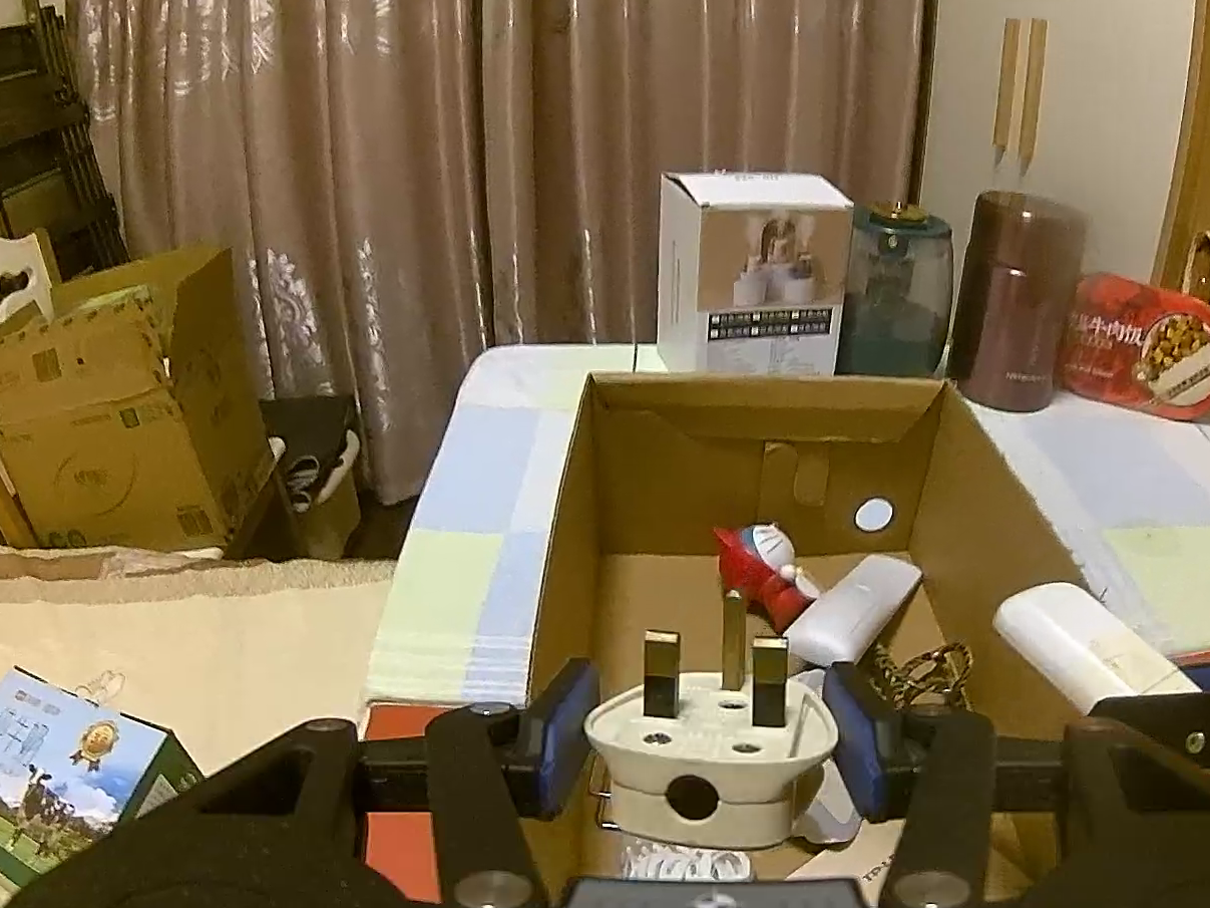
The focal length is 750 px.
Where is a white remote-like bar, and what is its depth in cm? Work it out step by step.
Pixel: (860, 597)
Endpoints: (831, 588), (878, 636)
Size in the image = √((878 - 831)² + (636 - 588)²) = 67 px
True size ≈ 3.7 cm
Distance = focal length · true size / size in the image = 750 · 3.7 / 67 = 41.4 cm
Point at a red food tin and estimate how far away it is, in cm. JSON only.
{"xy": [1152, 342], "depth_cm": 66.7}
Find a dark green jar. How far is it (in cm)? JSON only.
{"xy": [897, 284], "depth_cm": 62.4}
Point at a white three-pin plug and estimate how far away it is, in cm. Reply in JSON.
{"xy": [707, 767], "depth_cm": 11.9}
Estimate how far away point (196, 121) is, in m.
1.167
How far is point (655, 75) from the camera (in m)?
1.325
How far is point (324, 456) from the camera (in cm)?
137.1
